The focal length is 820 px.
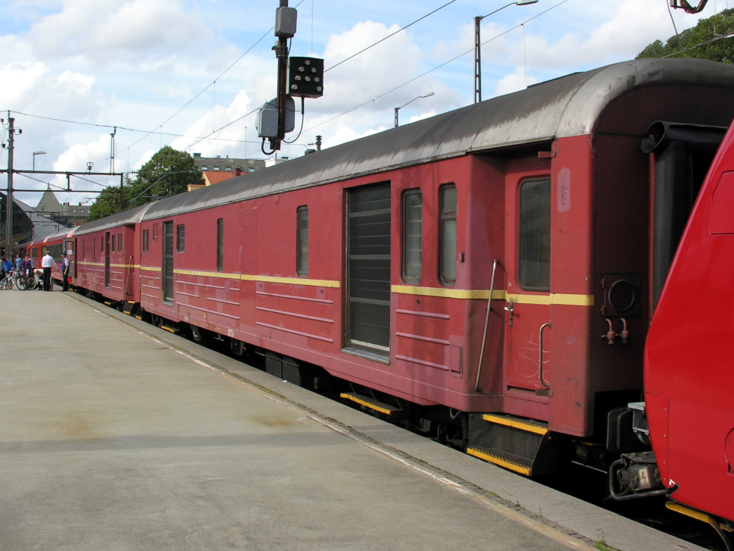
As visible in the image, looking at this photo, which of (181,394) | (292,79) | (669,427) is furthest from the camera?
(292,79)

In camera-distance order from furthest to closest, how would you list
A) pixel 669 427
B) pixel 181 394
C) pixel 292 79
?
pixel 292 79 > pixel 181 394 > pixel 669 427

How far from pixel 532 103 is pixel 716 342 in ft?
8.47

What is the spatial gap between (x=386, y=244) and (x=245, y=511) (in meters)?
3.56

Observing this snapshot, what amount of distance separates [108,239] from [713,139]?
24.0 m

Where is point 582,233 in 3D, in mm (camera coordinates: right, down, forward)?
(1415, -273, 5347)

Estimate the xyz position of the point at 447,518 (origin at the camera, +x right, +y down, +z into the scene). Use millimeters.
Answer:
(497, 1507, 5020)

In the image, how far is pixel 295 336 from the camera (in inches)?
405

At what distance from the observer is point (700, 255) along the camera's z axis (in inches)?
167

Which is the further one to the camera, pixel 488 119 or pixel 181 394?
pixel 181 394

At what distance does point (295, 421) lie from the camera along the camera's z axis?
8.09 meters

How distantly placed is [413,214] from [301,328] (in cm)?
311

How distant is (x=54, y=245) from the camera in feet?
150

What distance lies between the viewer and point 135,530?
4728 mm

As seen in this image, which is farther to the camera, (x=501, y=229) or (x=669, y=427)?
(x=501, y=229)

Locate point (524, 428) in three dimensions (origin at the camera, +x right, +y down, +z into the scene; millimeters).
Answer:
(1156, 1123, 5957)

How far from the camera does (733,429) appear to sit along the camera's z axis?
400 cm

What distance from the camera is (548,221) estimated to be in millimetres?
5932

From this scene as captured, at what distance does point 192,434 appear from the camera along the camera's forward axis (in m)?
7.40

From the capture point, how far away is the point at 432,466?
20.7ft

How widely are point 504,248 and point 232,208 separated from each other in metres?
7.71

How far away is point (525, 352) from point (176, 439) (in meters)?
3.21
